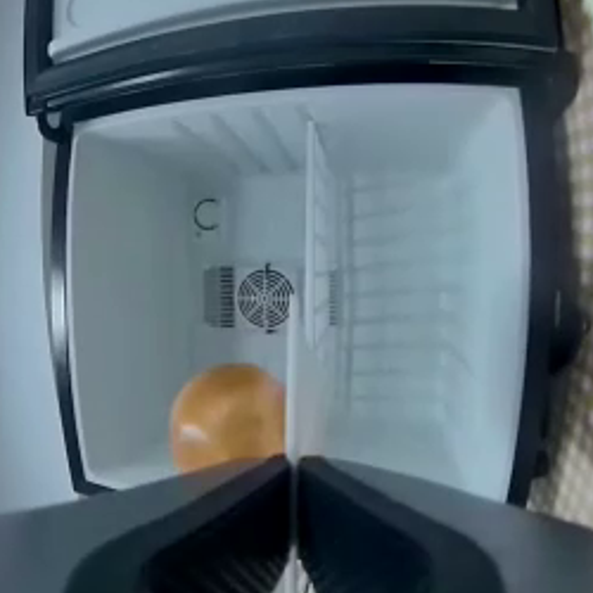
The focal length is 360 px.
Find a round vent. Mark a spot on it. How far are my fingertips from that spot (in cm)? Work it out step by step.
Where the fingertips would meet: pixel (278, 443), depth ≈ 10.7 cm
Round vent: pixel (266, 292), depth ≈ 49.9 cm
Ahead = object depth − fingertip depth = 49.9 − 10.7 = 39.2 cm
Right of the fingertips ≈ -4.0 cm
Down from the fingertips ≈ -2.8 cm
Total distance = √(ahead² + right² + down²) = √(39.2² + (-4.0)² + (-2.8)²) = 39.5 cm
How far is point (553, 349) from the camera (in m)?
0.254
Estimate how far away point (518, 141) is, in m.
0.255
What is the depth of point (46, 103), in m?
0.269
